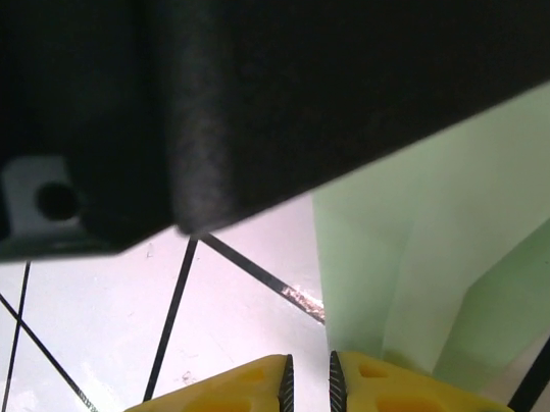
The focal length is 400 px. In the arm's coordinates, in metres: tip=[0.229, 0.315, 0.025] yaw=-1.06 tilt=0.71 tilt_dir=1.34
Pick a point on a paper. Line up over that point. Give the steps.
Paper: at (437, 272)
Where the gripper would land: (339, 358)
Gap right in the picture ≈ 0.026 m
Gap up in the picture ≈ 0.023 m
Picture right, in the arm's axes = (cos(yaw), sin(yaw)) = (cos(-1.06), sin(-1.06)) = (0.489, -0.872)
Picture up, in the arm's axes = (-sin(yaw), cos(yaw)) = (0.872, 0.489)
Move = gap right × picture right + gap up × picture up = 0.026 × (0.489, -0.872) + 0.023 × (0.872, 0.489) = (0.033, -0.011) m
Goal = tip + move = (0.229, 0.315) + (0.033, -0.011) = (0.262, 0.304) m
Distance to move = √(0.033² + (-0.011)²) = 0.035 m
Already lined up (within 0.02 m)? 0.035 ≥ 0.02, so no
